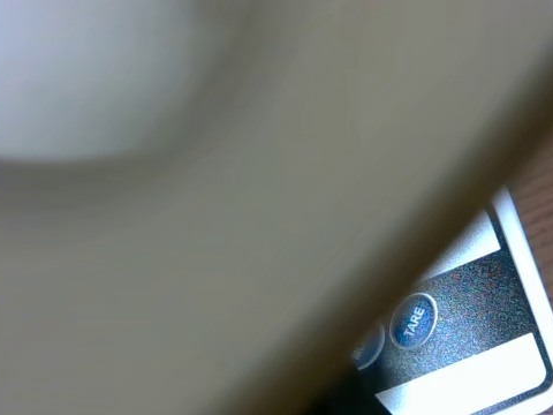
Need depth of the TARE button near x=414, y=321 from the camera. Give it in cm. I'd estimate 9.2 centimetres.
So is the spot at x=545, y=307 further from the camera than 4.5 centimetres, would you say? yes
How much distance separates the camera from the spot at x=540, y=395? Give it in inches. Depth: 3.6 inches.
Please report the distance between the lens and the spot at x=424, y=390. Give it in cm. Approximately 9.4 centimetres.
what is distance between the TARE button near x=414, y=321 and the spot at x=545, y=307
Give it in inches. 1.3 inches or so.
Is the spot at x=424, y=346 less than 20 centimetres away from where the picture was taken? yes
